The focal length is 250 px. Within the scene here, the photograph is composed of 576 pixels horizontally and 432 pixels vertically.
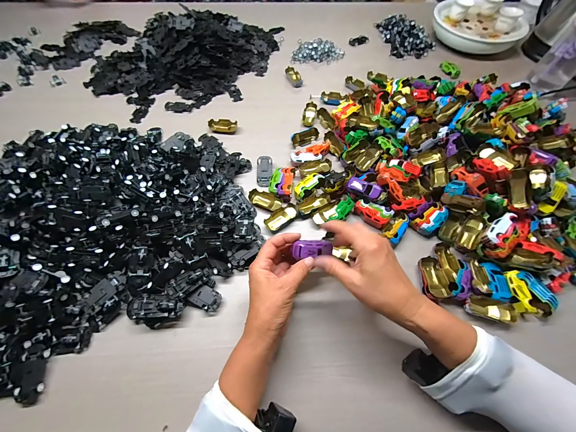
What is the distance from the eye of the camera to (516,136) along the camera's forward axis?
0.47 meters

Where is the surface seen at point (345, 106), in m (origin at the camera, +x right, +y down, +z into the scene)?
(0.132, -0.251, 0.571)

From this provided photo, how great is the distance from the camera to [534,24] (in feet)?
2.34

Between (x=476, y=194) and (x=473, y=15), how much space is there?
680 millimetres

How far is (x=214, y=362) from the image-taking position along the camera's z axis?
14.01 inches

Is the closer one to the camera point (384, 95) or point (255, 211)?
point (255, 211)

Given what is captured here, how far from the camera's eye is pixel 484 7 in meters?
0.72

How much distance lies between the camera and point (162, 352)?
35.6 cm

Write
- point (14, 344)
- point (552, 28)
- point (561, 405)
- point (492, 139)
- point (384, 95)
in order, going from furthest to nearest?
point (552, 28) > point (384, 95) > point (492, 139) > point (14, 344) > point (561, 405)

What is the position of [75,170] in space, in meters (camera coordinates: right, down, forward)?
(-0.368, -0.079, 0.433)

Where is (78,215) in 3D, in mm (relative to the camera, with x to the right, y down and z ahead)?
(-308, -1, 367)

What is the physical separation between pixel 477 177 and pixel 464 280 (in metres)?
0.18

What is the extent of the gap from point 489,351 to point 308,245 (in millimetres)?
225

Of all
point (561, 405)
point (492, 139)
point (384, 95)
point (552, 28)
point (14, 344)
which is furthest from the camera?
point (552, 28)

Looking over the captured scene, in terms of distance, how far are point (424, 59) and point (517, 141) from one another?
39.4 cm

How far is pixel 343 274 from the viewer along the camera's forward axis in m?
0.30

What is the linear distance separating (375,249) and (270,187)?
9.23 inches

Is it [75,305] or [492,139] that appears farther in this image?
[492,139]

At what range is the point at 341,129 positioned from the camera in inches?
19.91

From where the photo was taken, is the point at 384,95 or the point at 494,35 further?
the point at 494,35

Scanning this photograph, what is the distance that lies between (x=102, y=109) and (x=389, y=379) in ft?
2.58

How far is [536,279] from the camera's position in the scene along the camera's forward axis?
0.38m

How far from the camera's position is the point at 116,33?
2.432 ft
